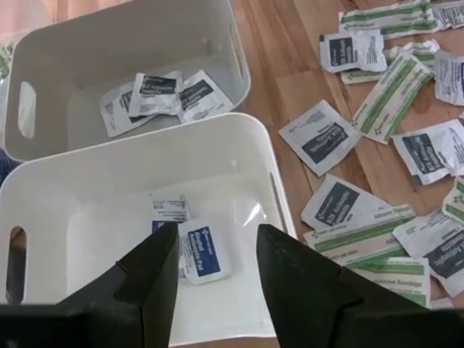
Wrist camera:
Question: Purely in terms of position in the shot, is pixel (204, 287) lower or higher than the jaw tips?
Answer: Lower.

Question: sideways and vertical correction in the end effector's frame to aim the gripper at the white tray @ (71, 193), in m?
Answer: Left: 0.117 metres and down: 0.047 metres.

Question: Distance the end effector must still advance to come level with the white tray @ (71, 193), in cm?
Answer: 16.6 centimetres.

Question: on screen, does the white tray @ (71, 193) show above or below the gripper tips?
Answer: Above.

